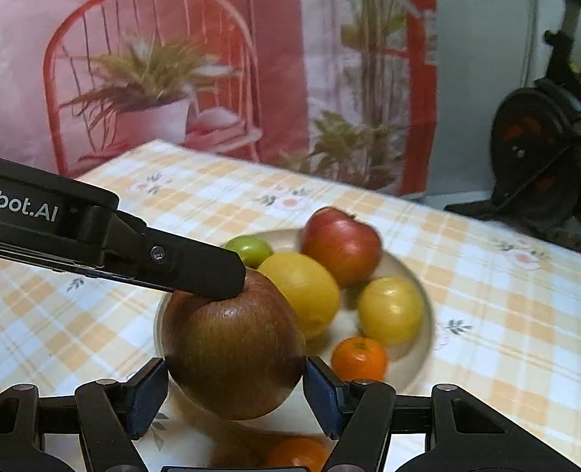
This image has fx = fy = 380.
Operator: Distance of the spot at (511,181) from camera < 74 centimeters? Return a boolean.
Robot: false
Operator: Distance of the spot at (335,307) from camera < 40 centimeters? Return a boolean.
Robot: true
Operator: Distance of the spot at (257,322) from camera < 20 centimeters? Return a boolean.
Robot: true
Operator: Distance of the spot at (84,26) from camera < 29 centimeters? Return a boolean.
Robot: false
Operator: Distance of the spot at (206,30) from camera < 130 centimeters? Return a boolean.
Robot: true
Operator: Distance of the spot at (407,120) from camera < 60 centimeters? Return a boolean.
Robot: false
